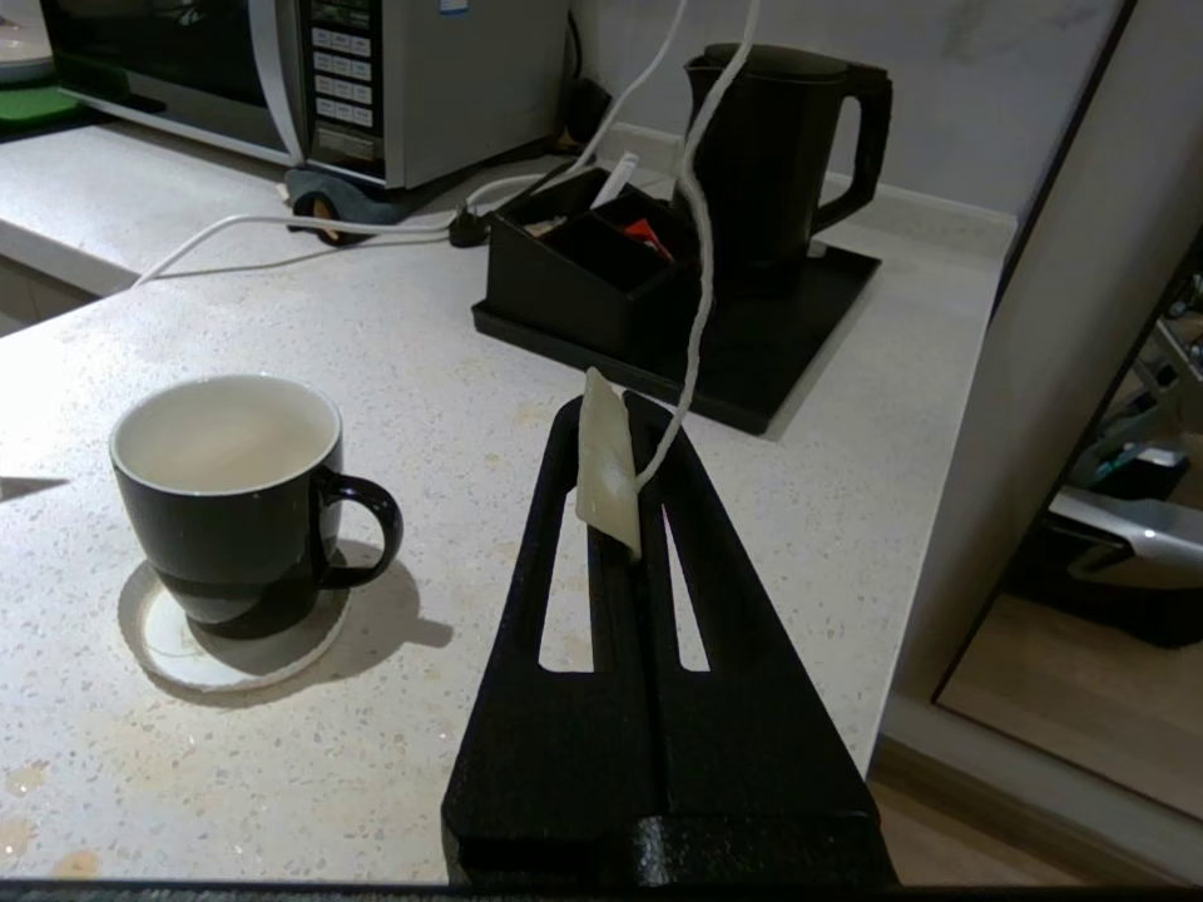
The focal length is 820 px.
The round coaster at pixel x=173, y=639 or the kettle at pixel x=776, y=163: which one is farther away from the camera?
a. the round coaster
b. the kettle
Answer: b
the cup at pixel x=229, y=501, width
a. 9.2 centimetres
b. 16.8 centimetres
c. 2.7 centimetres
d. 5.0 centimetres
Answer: a
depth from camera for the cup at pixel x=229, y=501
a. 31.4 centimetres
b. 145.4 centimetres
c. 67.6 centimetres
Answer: a
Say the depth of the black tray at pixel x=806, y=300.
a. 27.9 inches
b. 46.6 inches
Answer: a
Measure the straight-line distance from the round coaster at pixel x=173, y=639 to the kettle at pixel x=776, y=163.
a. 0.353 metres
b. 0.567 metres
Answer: b
